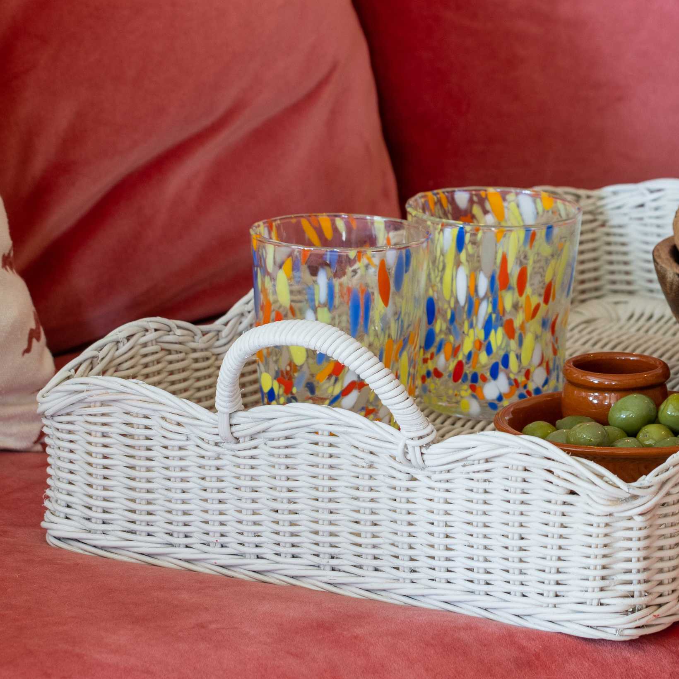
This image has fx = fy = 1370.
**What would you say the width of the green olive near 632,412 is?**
21 millimetres.

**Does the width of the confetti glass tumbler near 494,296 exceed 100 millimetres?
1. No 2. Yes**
1

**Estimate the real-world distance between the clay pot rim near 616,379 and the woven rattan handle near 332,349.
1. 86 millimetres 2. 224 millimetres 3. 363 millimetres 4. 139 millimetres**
4

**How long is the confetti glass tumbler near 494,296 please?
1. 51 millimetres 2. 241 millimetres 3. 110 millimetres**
3

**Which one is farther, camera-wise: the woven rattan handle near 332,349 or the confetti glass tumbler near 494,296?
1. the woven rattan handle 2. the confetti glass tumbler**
2

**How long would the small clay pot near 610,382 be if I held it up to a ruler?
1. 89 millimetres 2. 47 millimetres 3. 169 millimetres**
2

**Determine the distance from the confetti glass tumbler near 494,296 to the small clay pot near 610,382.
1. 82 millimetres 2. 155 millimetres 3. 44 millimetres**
1

